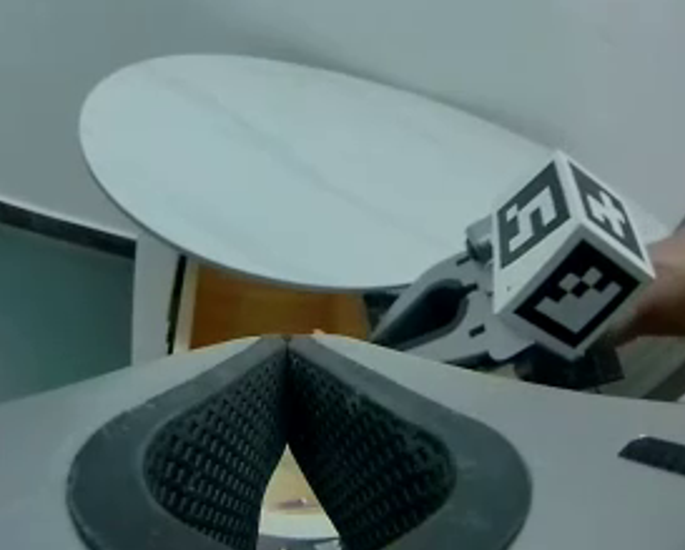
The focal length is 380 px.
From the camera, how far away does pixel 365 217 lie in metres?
0.41

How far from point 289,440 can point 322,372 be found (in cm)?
3.3

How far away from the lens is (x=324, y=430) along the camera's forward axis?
0.10 meters

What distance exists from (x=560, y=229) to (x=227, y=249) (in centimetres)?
23.5

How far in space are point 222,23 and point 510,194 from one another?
0.72 metres

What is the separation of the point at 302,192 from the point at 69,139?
0.83 meters

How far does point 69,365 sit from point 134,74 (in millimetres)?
805

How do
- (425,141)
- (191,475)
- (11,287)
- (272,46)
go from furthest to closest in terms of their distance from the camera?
(11,287) > (272,46) > (425,141) > (191,475)

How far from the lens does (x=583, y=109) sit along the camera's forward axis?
0.93 m

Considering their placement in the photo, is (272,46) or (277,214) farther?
(272,46)

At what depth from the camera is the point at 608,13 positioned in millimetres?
739

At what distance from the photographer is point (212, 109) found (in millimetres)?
450

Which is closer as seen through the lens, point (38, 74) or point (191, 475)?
point (191, 475)

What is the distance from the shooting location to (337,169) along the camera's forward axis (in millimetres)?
459

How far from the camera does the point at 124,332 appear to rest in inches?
39.41

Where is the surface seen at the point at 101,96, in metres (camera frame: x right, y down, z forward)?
(-0.300, -0.208, 0.374)

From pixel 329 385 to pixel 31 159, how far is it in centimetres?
117.9

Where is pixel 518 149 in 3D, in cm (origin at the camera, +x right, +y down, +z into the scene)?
(40.9, -26.3, 81.7)

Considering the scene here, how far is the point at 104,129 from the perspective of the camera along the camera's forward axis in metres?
0.34

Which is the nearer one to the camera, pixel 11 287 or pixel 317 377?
pixel 317 377

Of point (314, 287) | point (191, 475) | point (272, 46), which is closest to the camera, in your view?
point (191, 475)

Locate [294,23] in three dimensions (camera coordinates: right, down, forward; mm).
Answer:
(-88, -525, 679)

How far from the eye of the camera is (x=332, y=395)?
0.329ft
